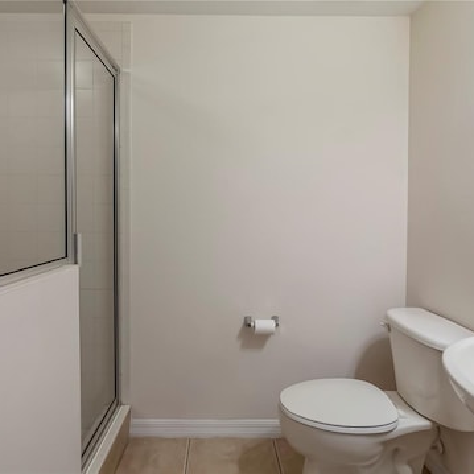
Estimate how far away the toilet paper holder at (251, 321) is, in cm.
187.7
